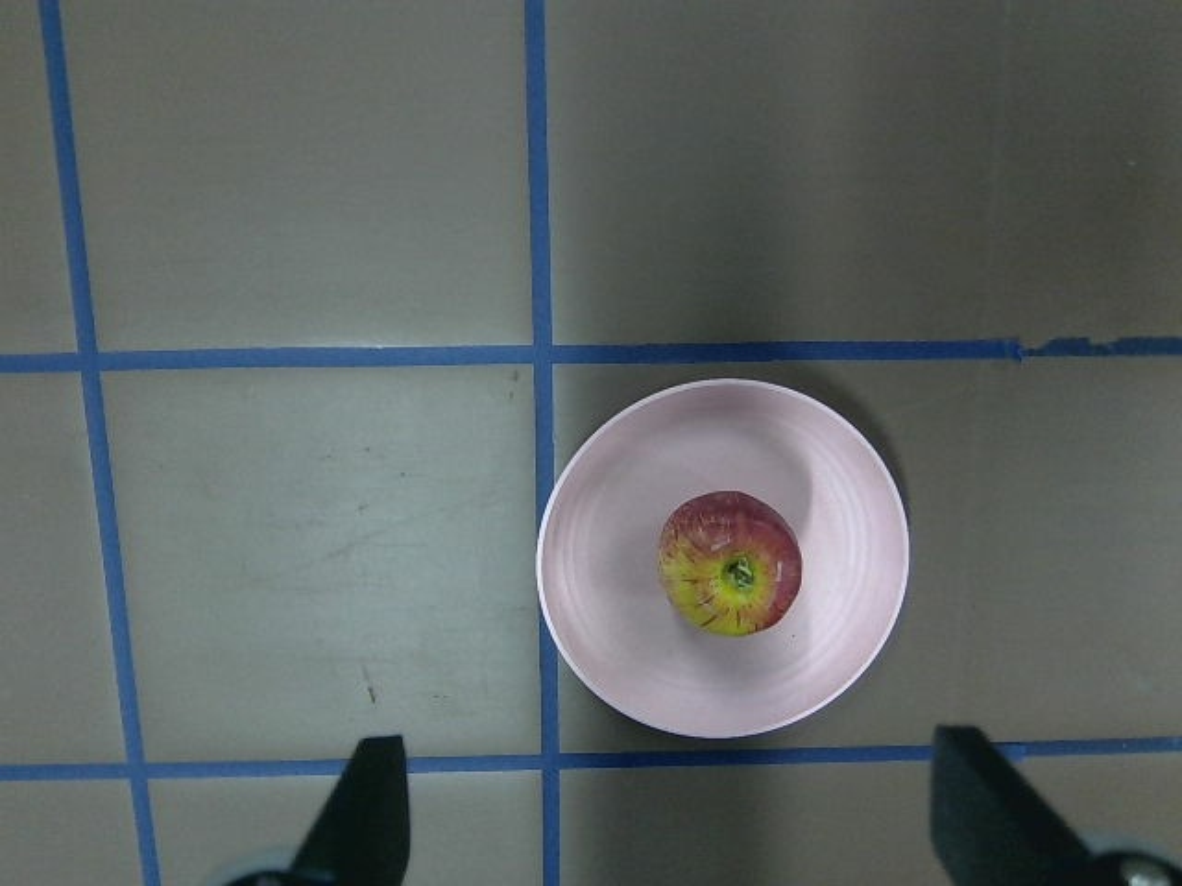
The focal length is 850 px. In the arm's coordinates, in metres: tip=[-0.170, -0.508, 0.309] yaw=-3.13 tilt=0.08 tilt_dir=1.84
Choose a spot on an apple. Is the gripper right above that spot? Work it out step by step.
Apple: at (728, 554)
Going straight down, the gripper lands at: (608, 452)
Error right in the picture ≈ 0.056 m
Error up in the picture ≈ -0.040 m
Picture right, in the arm's axes = (cos(yaw), sin(yaw)) = (cos(-3.13), sin(-3.13)) = (-1.000, -0.012)
Picture up, in the arm's axes = (-sin(yaw), cos(yaw)) = (0.012, -1.000)
Move = error right * picture right + error up * picture up = 0.056 * (-1.000, -0.012) + (-0.040) * (0.012, -1.000) = (-0.056, 0.039) m
Goal = tip + move = (-0.170, -0.508) + (-0.056, 0.039) = (-0.226, -0.469) m
Distance to move = sqrt((-0.056)^2 + 0.039^2) = 0.068 m
Lined up (within 0.02 m)? 0.068 >= 0.02, so no
